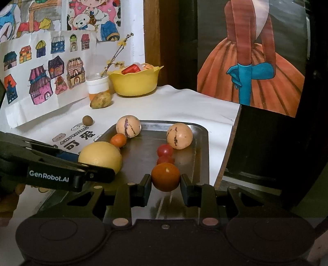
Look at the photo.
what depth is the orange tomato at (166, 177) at 133 mm
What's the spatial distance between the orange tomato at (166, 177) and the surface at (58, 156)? 146 mm
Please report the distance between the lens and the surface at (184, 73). 793 mm
